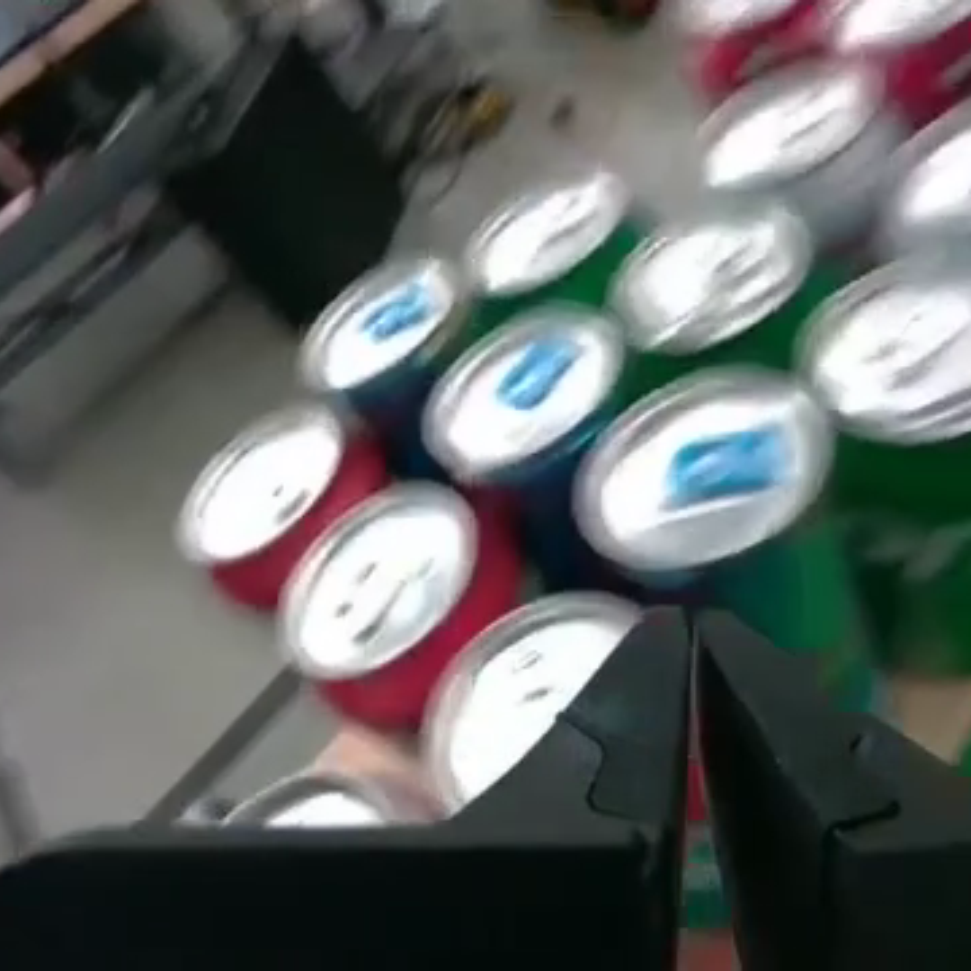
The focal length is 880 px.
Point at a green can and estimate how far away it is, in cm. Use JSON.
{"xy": [945, 381], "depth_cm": 18.5}
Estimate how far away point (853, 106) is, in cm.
25.6
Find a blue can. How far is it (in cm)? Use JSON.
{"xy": [521, 408], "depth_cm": 21.9}
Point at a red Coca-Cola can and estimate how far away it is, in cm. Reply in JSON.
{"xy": [287, 476], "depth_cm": 25.7}
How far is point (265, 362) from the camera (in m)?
2.412
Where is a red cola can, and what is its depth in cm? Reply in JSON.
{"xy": [934, 44], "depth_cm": 26.4}
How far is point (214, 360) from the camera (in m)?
2.528
